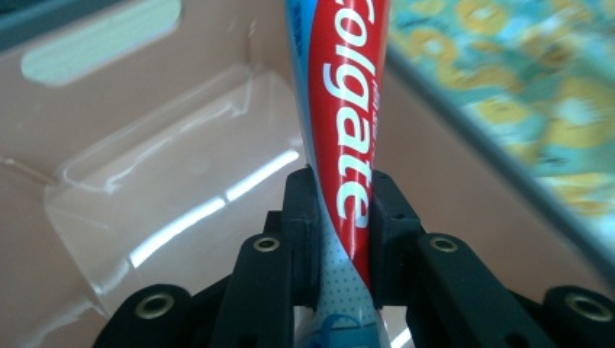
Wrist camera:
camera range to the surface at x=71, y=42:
15cm.
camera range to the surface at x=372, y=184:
9cm.
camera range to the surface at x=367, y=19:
8cm.
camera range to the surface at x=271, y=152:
22cm.
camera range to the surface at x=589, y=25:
30cm.
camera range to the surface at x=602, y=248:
12cm.
